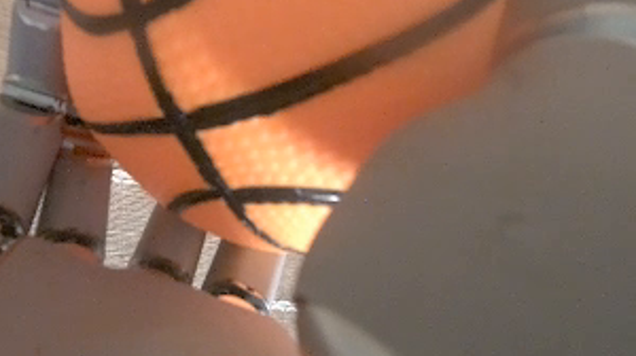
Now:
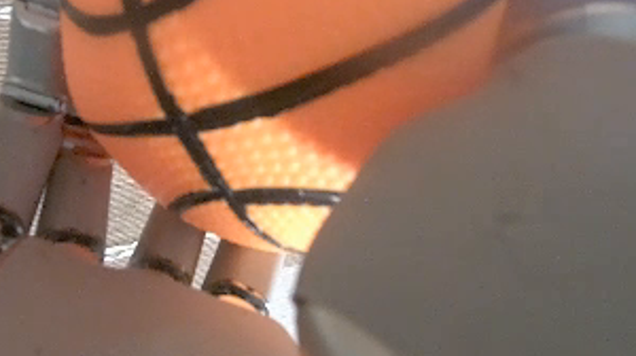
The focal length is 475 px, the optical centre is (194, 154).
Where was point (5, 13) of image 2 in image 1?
out of view
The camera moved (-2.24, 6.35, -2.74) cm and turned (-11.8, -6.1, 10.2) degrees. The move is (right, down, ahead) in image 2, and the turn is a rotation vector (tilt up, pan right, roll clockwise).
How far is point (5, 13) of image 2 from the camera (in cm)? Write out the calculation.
In image 1: out of view, so can't triangulate
Depth by eye: about 40.4 cm
